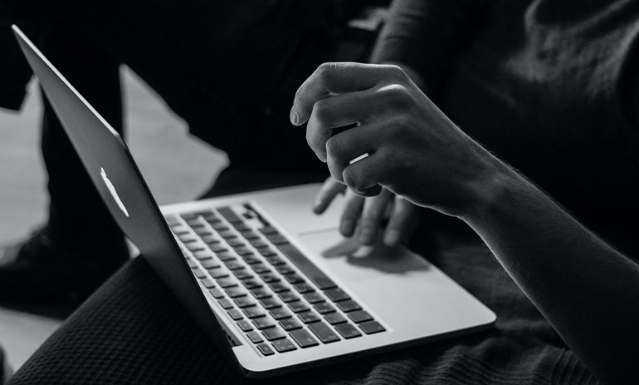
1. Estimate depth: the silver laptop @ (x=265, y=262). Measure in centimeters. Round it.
Maybe 116 centimeters.
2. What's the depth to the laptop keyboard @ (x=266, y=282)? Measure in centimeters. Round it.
Depth: 112 centimeters.
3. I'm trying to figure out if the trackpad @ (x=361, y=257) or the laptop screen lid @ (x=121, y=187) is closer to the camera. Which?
The laptop screen lid is in front.
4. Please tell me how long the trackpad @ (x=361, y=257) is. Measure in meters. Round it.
Somewhere around 0.12 meters.
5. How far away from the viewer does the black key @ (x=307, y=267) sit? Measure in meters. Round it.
The depth is 1.15 meters.
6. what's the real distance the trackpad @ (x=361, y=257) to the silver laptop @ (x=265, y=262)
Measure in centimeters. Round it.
I get 10 centimeters.
